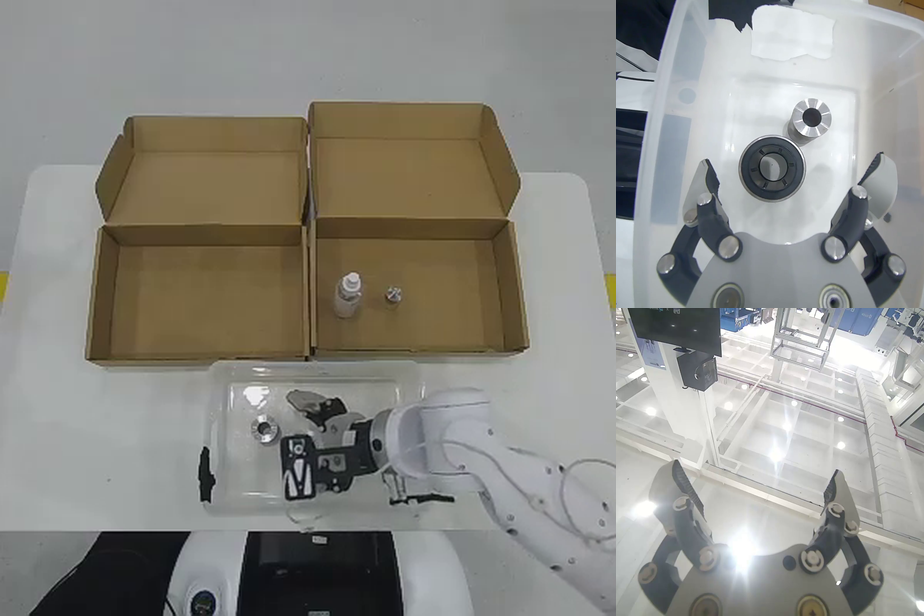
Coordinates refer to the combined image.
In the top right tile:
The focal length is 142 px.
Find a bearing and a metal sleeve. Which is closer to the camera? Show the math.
Bearing: pixel (748, 169), depth ≈ 10.7 cm
Metal sleeve: pixel (810, 121), depth ≈ 13.6 cm
Depths: 10.7 < 13.6
Answer: bearing
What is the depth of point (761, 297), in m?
0.044
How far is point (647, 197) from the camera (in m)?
0.075
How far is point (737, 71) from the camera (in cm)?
17.4
